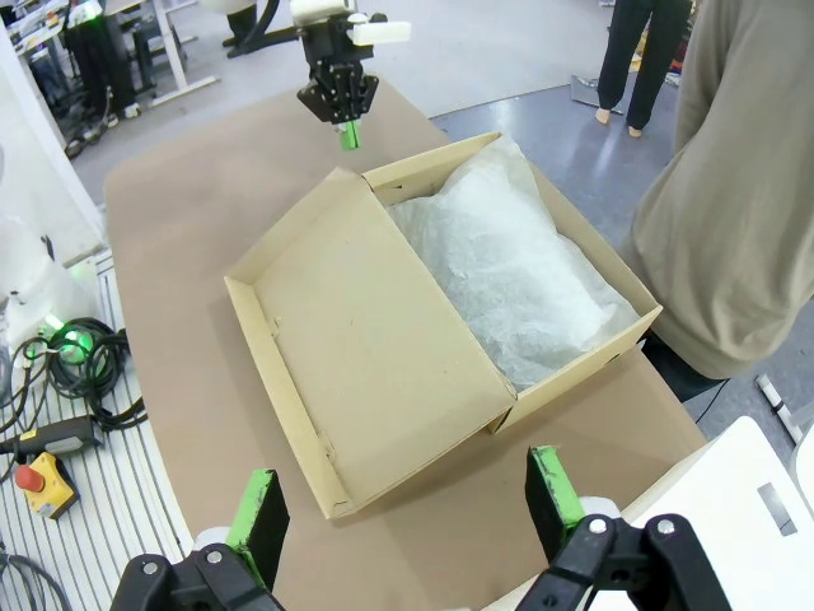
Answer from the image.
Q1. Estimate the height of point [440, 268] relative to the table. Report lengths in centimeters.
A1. 6.8

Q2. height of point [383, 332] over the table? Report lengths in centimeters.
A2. 7.7

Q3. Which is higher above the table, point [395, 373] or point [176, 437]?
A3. point [395, 373]

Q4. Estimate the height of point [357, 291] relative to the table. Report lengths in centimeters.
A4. 7.7

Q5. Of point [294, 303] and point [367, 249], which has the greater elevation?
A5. point [367, 249]

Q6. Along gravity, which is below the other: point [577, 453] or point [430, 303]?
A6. point [577, 453]

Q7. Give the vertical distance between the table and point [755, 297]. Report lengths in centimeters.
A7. 9.5

